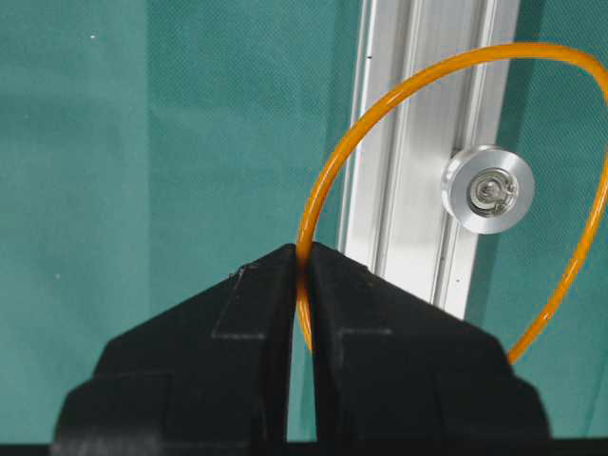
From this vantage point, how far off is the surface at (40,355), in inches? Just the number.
12.3
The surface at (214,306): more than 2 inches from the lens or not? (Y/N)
Y
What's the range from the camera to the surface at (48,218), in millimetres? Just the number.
288
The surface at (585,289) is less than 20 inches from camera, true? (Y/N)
Y
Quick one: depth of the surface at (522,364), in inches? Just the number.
13.3
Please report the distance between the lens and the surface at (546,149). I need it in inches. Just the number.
11.6
